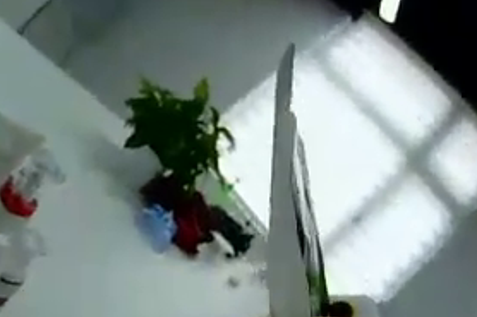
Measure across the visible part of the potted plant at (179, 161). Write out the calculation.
True size ≈ 44.7 cm
Edges: (179, 96), (179, 245)
Size in pixels = 245 - 96 = 149 px
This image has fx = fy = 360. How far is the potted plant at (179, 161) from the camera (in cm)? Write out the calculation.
Depth = focal length × true size / size in pixels = 360 × 44.7 / 149 = 108.0 cm
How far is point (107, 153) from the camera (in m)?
1.063
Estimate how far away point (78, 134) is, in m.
0.910
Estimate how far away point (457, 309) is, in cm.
214.1
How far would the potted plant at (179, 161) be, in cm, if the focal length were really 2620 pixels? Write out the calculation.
Depth = focal length × true size / size in pixels = 2620 × 44.7 / 149 = 786.0 cm
